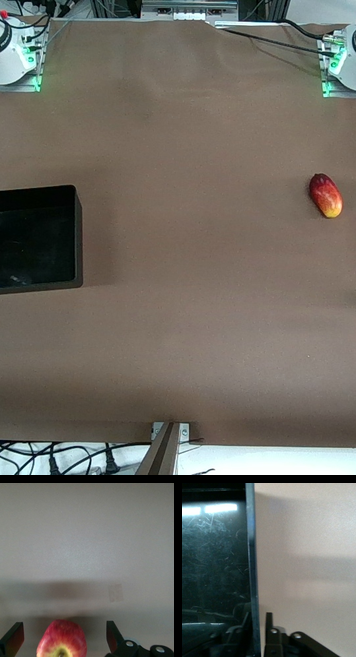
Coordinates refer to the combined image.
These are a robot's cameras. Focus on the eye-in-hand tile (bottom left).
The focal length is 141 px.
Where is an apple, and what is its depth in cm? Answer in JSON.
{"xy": [61, 642], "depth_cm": 17.2}
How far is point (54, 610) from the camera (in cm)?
23.3
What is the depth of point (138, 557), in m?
0.236
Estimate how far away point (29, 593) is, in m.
0.232
